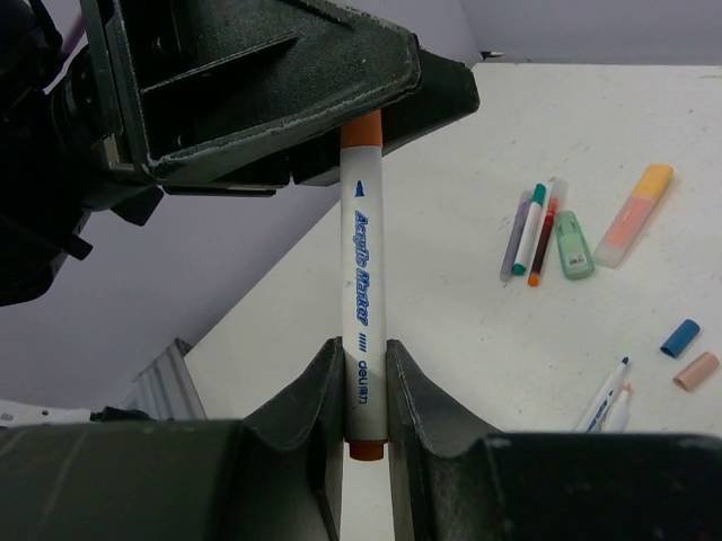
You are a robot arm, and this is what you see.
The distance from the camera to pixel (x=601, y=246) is 41cm.
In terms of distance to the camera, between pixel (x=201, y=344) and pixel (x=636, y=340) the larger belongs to pixel (x=201, y=344).
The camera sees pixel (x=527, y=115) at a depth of 61cm.
